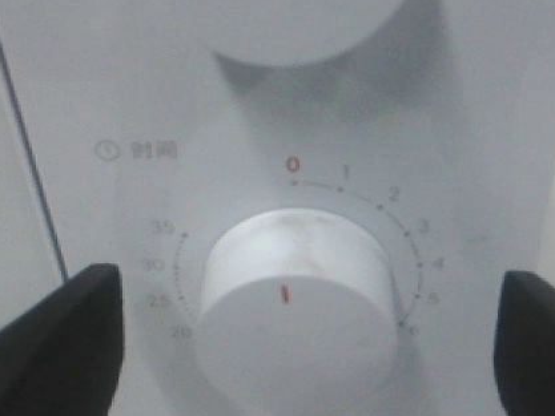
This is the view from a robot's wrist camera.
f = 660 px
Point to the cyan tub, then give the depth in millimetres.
not visible
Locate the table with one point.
not found
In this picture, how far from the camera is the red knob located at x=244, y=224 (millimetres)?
can't see any red knob
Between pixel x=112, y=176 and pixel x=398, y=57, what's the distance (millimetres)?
54
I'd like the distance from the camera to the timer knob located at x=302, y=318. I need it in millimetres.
117
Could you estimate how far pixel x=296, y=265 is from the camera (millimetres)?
113
